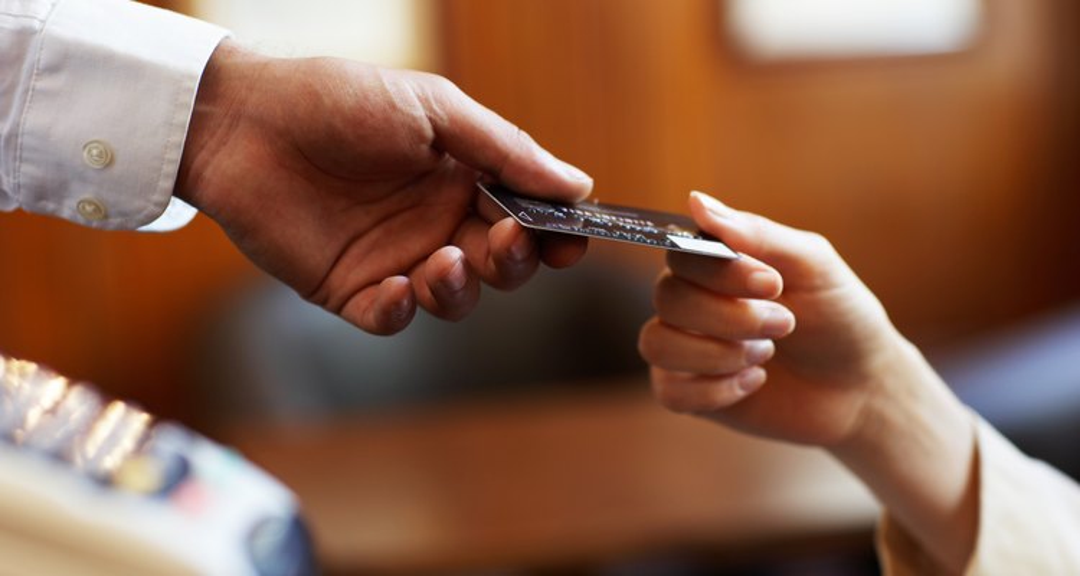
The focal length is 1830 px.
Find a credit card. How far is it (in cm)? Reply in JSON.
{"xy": [609, 223], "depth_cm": 56.2}
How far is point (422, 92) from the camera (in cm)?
58.2
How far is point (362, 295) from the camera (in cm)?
60.3
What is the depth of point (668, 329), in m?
0.623
